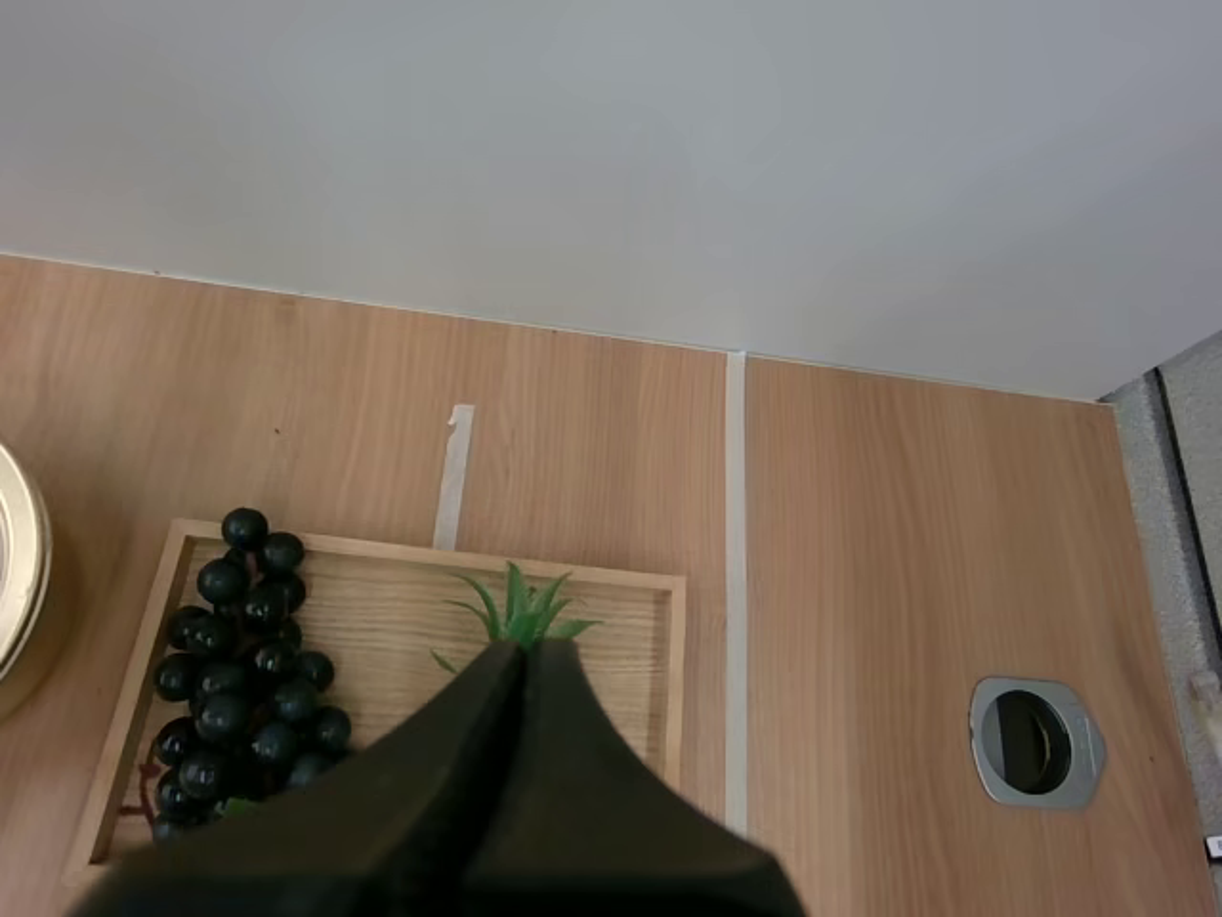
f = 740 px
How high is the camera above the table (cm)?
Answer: It's 40.5 cm up.
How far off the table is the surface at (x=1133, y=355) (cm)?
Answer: It's 6.0 cm up.
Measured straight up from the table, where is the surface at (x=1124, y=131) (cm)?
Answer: It's 21.0 cm up.
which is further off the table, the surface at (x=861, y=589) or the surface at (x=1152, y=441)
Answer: The surface at (x=1152, y=441) is higher.
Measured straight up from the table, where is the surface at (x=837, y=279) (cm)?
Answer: Its height is 9.0 cm.
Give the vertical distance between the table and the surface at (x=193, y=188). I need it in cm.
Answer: Its height is 8.6 cm.
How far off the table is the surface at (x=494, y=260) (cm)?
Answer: It's 6.1 cm up.
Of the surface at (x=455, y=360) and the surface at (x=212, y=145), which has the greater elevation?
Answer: It's the surface at (x=212, y=145).
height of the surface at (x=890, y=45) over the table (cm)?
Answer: Its height is 22.7 cm.
